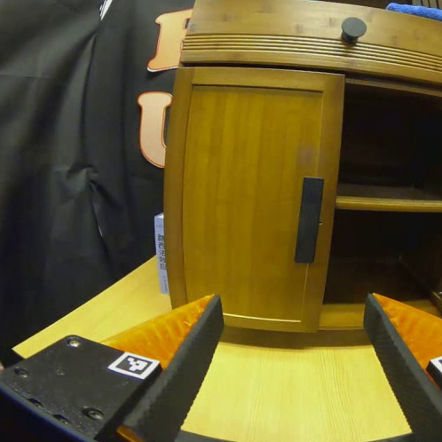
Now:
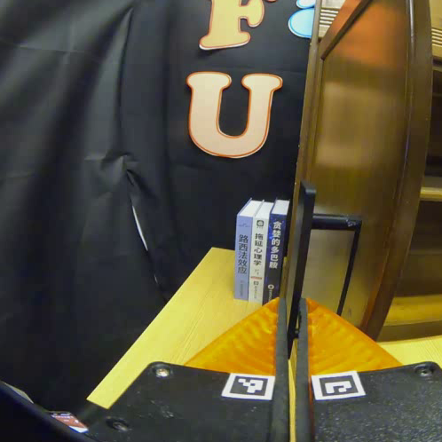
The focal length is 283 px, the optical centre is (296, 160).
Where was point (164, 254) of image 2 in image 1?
[127, 258]
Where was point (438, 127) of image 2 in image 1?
[357, 134]
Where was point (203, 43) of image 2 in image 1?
[150, 65]
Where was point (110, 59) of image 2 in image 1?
[75, 82]
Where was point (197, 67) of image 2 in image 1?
[146, 87]
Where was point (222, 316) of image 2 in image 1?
[147, 307]
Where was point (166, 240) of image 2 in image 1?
[128, 245]
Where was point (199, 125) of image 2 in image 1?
[147, 141]
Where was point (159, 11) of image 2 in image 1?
[118, 37]
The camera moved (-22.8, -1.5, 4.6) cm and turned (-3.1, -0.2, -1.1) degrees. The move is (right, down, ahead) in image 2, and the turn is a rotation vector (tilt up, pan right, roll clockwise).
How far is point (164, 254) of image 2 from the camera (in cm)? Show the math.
In image 1: (127, 258)
Lens distortion: too large to triangulate
Depth by eye ≈ 102.2 cm
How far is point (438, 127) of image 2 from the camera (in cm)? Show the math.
In image 1: (357, 134)
Lens distortion: too large to triangulate
Depth by eye ≈ 74.2 cm
